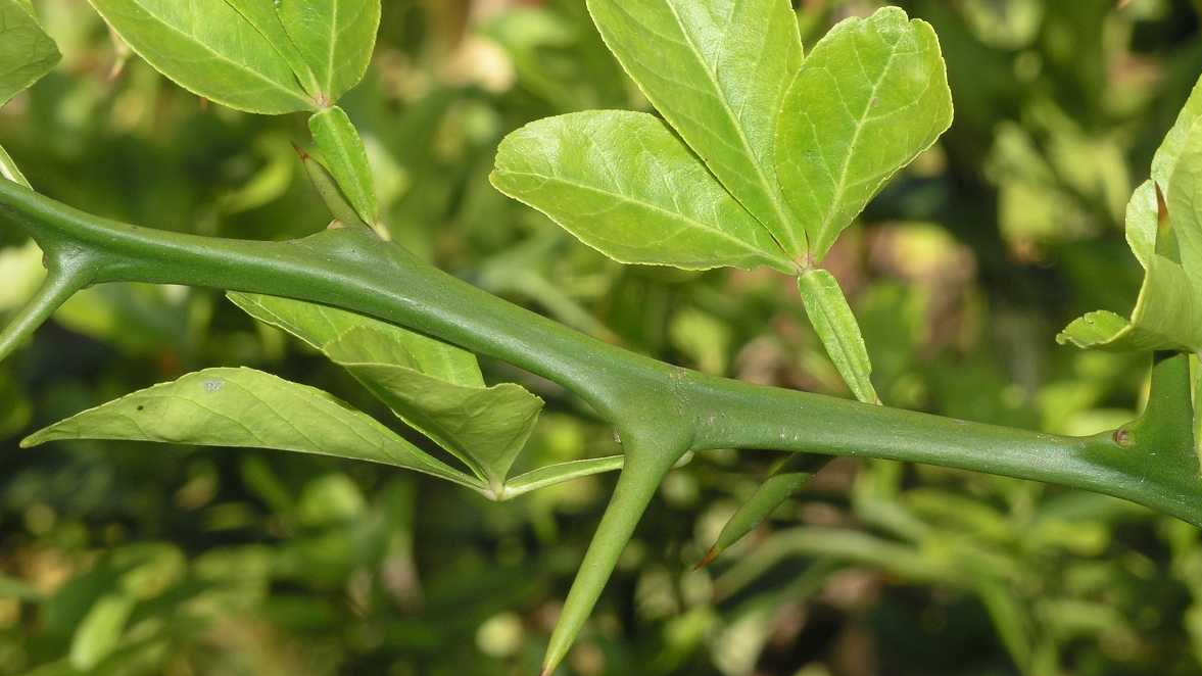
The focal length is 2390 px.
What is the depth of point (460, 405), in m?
0.208
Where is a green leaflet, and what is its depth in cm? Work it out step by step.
Pixel: (247, 420)
Edge pixels: (26, 437), (470, 479)
Size in pixels = sqrt((470 - 26)^2 + (479 - 437)^2) = 446 px
True size: about 3.9 cm
Depth = focal length * true size / size in pixels = 2390 * 3.9 / 446 = 20.9 cm
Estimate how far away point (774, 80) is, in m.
0.219
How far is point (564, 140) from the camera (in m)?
0.218
